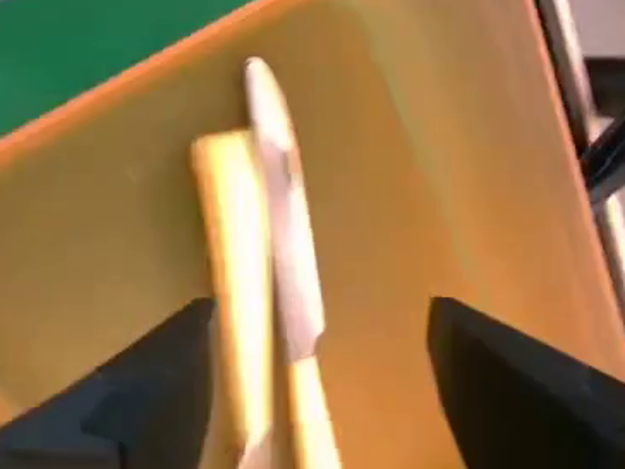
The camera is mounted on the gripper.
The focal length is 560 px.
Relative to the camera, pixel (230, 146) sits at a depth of 15.0 centimeters.
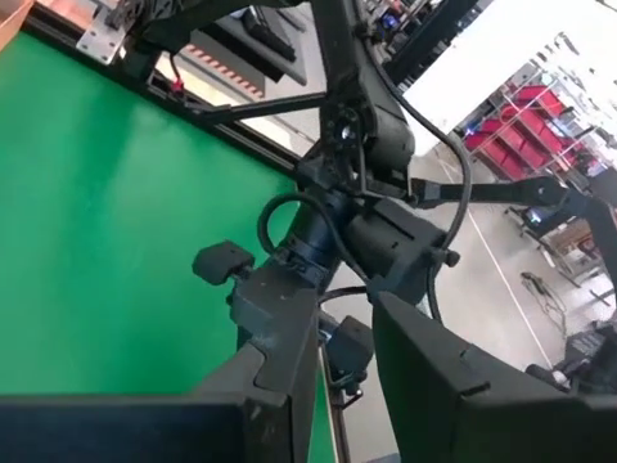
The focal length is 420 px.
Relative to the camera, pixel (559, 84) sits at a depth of 488.3 centimeters.
